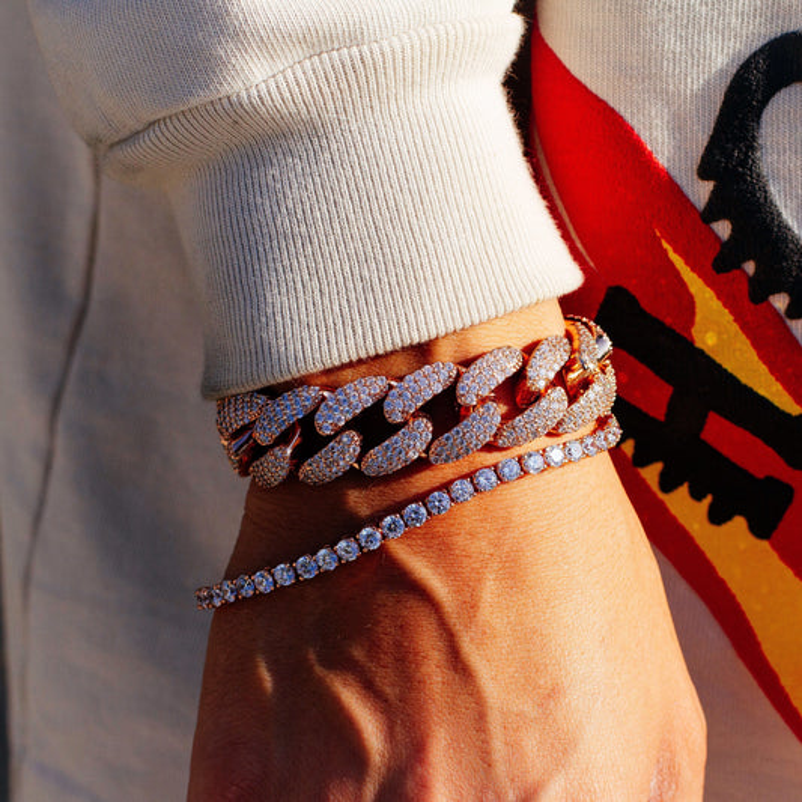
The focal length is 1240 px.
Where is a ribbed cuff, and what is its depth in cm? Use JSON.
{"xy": [355, 205], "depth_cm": 23.6}
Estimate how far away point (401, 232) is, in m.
0.24
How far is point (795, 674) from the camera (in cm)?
28.4
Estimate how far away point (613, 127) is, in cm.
26.5
